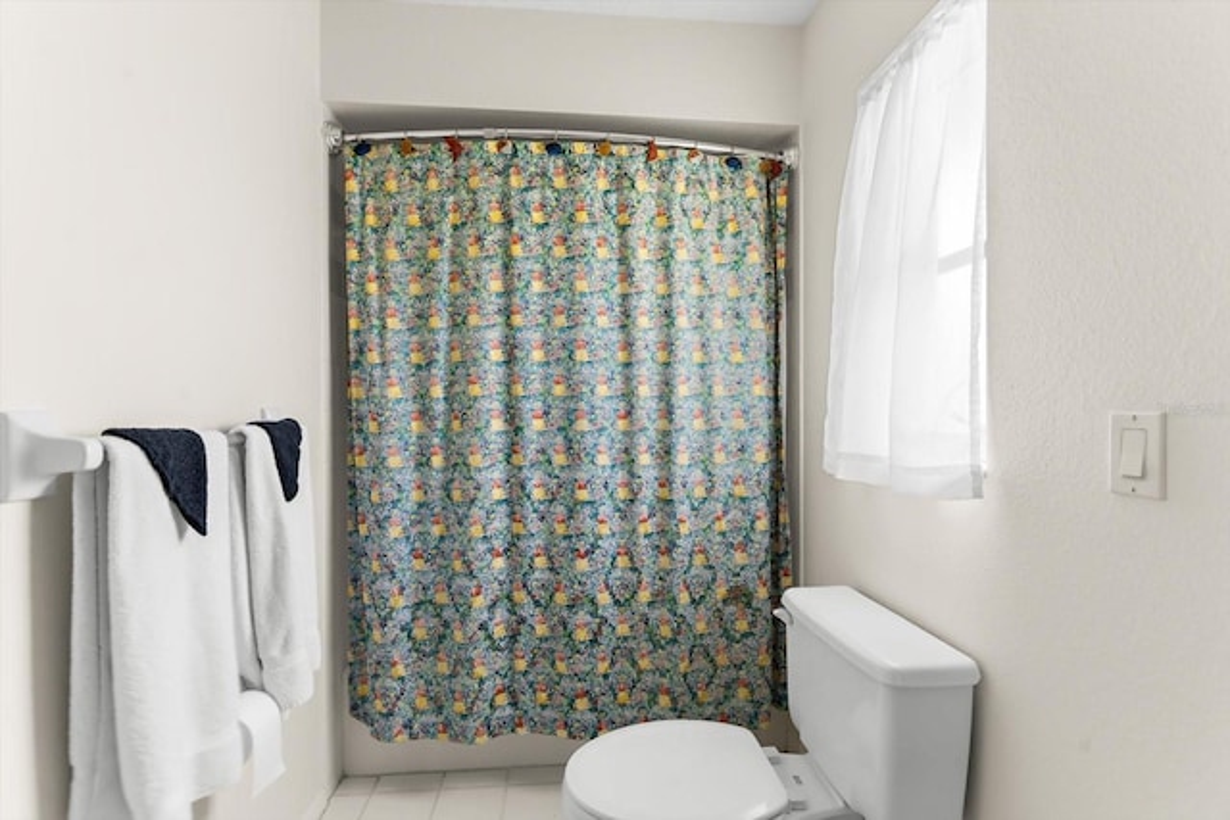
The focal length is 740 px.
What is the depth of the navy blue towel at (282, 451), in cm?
137.9
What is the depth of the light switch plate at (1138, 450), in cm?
93.2
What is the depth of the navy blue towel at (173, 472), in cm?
100.9
